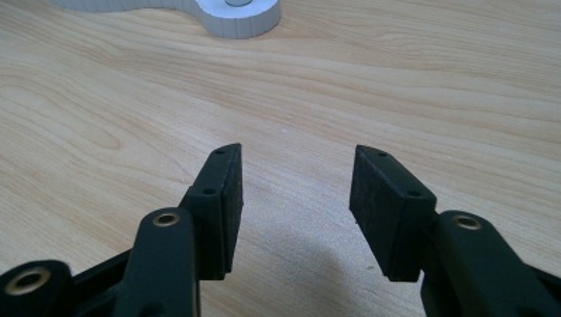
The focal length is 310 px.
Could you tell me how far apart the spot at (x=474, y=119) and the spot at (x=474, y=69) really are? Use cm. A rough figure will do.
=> The distance is about 4 centimeters.
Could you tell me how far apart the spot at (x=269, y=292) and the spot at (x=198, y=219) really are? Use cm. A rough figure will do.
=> The distance is about 6 centimeters.
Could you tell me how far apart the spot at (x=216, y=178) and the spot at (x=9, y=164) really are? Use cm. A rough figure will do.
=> The distance is about 14 centimeters.
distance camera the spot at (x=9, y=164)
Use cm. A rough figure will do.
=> 15 centimeters or so.
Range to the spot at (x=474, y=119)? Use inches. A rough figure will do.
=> It's 7 inches away.
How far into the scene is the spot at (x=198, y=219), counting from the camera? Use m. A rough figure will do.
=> 0.07 meters, roughly.
